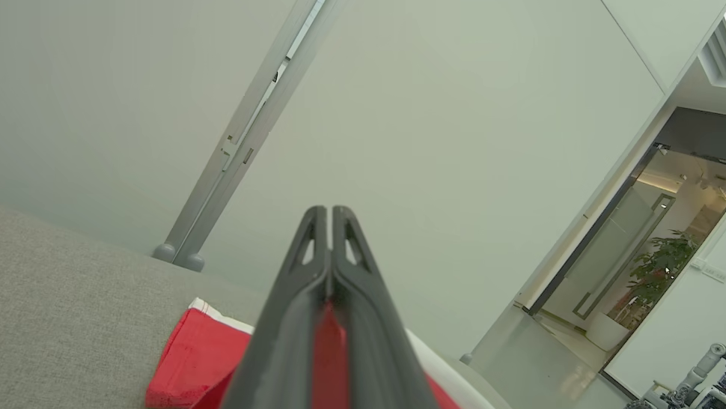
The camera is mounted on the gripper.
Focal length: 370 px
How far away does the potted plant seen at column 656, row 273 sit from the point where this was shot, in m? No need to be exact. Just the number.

4.03

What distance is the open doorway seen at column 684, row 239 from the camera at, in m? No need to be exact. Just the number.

3.94

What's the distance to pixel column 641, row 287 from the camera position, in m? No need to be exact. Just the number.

4.12

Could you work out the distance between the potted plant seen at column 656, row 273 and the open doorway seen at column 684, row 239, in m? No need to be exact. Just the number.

0.42

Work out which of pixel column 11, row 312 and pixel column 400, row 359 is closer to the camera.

pixel column 400, row 359

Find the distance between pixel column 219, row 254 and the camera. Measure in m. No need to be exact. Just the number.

0.78

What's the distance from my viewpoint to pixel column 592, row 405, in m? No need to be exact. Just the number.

3.02

